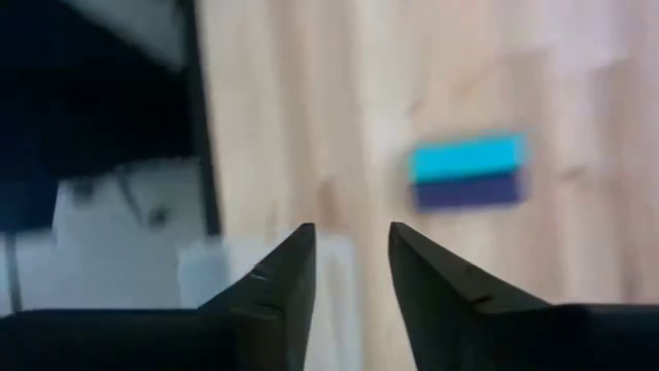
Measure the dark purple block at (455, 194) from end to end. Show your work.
Physical size: about 7.3 cm
Edges: (415, 199), (521, 186)
Apparent size = sqrt((521 - 415)^2 + (199 - 186)^2) = 107 px
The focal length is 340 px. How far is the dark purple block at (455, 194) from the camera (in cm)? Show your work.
Depth = focal length * physical size / apparent size = 340 * 7.3 / 107 = 23.2 cm
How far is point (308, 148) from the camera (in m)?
0.285
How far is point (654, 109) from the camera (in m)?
0.219
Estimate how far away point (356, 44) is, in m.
0.268
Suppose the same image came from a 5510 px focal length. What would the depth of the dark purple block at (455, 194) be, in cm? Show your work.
Depth = focal length * physical size / apparent size = 5510 * 7.3 / 107 = 375.9 cm
